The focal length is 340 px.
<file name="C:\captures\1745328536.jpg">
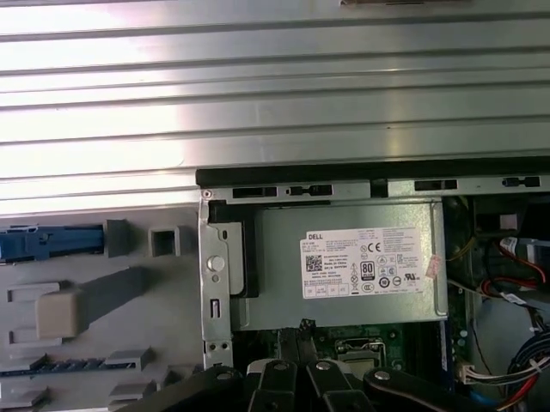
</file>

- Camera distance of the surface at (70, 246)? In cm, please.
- 28 cm.
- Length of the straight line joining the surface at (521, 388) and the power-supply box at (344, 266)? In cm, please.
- 24 cm.
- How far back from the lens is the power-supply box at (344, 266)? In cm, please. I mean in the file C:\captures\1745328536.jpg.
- 22 cm.
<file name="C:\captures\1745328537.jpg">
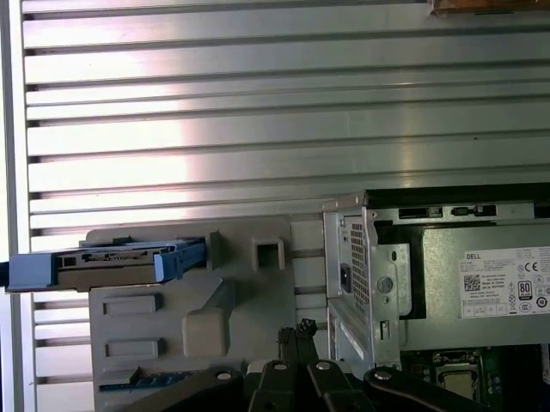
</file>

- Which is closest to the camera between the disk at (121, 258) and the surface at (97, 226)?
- The disk at (121, 258).
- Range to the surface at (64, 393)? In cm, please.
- 36 cm.
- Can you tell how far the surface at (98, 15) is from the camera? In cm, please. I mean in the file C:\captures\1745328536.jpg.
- 37 cm.
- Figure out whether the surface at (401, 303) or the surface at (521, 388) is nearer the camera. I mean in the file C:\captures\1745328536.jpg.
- The surface at (401, 303).
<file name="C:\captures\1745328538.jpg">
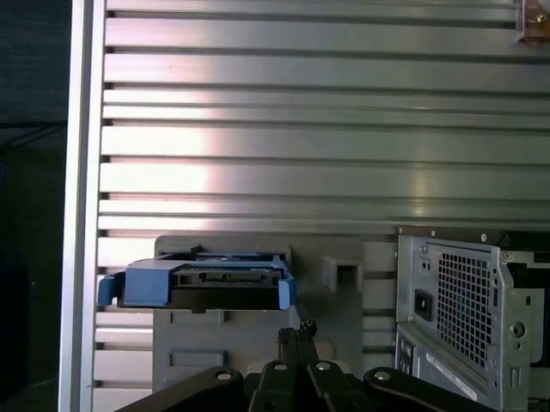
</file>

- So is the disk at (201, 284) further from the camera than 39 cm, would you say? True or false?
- False.
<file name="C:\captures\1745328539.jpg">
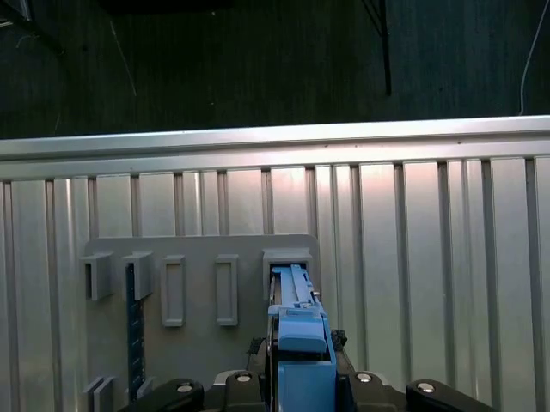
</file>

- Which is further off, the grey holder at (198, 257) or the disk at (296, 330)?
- The grey holder.
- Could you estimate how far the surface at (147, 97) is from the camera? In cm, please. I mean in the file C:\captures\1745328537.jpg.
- 37 cm.
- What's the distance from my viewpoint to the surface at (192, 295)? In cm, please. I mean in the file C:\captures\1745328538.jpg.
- 21 cm.
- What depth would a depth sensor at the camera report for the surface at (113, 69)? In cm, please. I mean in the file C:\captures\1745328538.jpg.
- 36 cm.
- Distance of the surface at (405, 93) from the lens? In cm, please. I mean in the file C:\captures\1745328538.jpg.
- 37 cm.
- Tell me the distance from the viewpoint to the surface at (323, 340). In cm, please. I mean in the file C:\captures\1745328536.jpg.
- 35 cm.
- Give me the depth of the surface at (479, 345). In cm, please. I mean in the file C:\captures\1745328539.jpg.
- 30 cm.
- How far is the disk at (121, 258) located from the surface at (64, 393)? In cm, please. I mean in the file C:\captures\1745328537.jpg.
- 26 cm.
